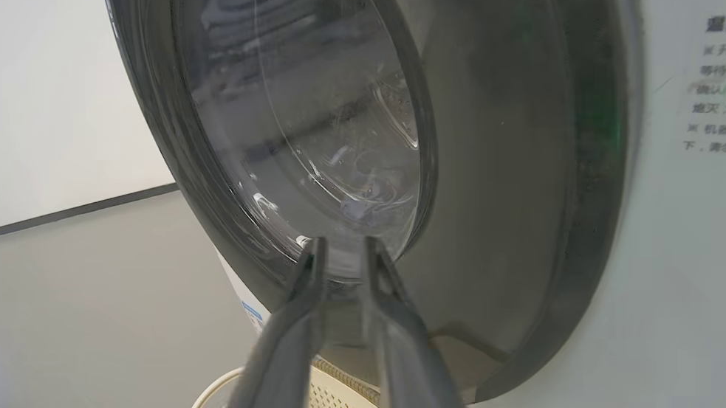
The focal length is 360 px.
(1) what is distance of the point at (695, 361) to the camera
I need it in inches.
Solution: Around 5.5 in.
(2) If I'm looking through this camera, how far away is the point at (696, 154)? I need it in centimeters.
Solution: Estimated at 11.1 cm.
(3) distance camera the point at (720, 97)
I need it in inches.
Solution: That's 4.0 in.
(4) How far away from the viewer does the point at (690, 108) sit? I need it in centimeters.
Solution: About 10.6 cm from the camera.
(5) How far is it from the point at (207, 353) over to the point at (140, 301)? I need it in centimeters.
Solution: Around 28.5 cm, point to point.
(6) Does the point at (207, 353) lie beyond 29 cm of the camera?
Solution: Yes.
